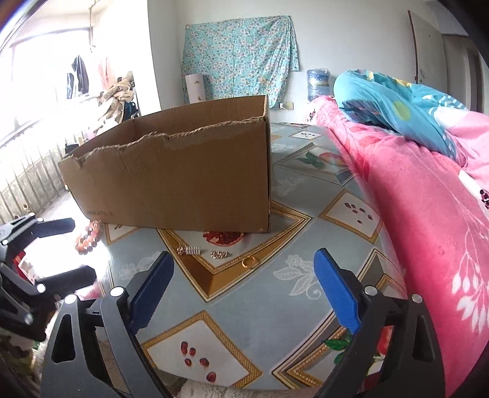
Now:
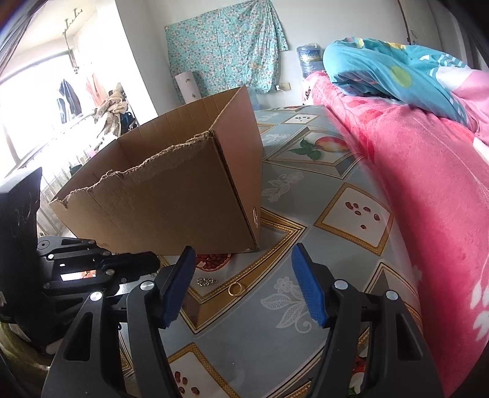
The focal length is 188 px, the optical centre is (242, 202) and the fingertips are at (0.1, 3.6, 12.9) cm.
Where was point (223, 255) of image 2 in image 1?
[236, 234]
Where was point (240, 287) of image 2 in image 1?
[253, 261]
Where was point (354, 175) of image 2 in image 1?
[352, 184]
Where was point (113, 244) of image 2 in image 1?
[122, 214]
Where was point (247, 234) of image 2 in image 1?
[264, 216]
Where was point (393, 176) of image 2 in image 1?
[383, 189]
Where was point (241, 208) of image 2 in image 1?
[268, 191]
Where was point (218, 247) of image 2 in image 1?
[235, 223]
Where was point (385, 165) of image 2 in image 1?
[378, 180]
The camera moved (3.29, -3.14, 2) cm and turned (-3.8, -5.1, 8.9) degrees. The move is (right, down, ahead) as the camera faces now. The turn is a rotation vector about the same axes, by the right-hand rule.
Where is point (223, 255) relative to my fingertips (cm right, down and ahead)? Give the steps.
Match in image 1: (236, 234)
Lens distortion: small
Corrected for the turn = (236, 234) rotated by (3.8, 5.1, -8.9) degrees = (257, 221)
Disparity in x = 257 - 223 = 34 px
Pixels from centre = 257 - 242 = 15 px
Depth = (focal length * move right - pixels from centre * move ahead) / disparity = (188 * 3.29 - 15 * 2) / 34 = (618.52 - 30) / 34 = 588.52 / 34 = 17.3 cm
Right of the camera = (x - centre x) * depth / focal length = (223 - 242) * 17.3 / 188 = -1.7 cm
Down from the camera = (y - centre y) * depth / focal length = (255 - 202) * 17.3 / 188 = 4.9 cm
Offset = (right, down, depth) - fingertips = (-1.7, 4.9, 17.3) - (0.1, 3.6, 12.9) = (-1.8, 1.3, 4.4) cm
Between the fingers? no
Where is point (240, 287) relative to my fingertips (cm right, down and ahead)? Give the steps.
Match in image 1: (253, 261)
Lens distortion: too large to triangulate
Depth: about 14.2 cm
Right of the camera: about -0.2 cm
Down from the camera: about 6.9 cm
Offset = (right, down, depth) - fingertips = (-0.2, 6.9, 14.2) - (0.1, 3.6, 12.9) = (-0.3, 3.3, 1.3) cm
Between the fingers? no
